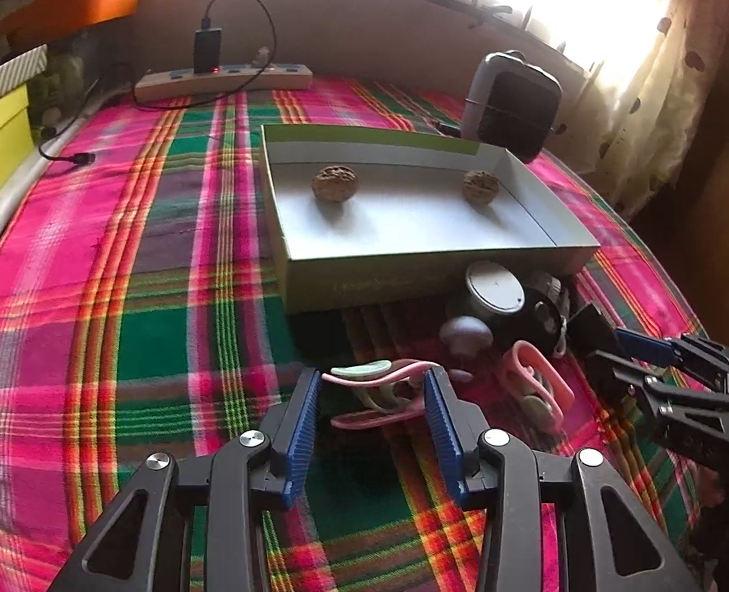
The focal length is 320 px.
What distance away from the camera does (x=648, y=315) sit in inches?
9.22

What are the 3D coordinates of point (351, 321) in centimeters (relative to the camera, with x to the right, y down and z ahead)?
(-0.6, 1.2, 16.0)

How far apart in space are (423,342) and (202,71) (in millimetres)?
454

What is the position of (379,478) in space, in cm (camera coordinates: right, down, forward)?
(0.5, 7.2, 11.3)

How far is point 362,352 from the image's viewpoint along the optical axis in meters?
0.149

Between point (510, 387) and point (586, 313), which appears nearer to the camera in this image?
point (510, 387)

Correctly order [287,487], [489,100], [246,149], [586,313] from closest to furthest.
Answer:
[287,487] < [586,313] < [246,149] < [489,100]

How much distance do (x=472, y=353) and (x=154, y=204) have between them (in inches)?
8.57

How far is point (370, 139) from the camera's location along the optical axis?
0.799ft

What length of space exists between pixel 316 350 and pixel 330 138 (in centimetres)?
17.1

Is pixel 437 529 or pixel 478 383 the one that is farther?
pixel 478 383

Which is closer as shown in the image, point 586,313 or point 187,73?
point 586,313

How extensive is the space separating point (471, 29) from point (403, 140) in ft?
1.645

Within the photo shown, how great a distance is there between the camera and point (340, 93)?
408 millimetres

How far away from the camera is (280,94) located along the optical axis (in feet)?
1.180

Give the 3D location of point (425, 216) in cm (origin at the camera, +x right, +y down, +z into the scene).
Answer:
(4.5, -5.8, 22.9)

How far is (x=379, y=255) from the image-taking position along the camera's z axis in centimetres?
13.6

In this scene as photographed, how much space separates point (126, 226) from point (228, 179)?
0.274 feet

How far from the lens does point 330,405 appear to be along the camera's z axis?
0.129 m

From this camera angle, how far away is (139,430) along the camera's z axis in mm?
100

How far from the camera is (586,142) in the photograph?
65.4 centimetres

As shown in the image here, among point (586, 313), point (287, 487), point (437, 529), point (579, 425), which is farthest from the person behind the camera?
point (586, 313)

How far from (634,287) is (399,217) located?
0.891ft
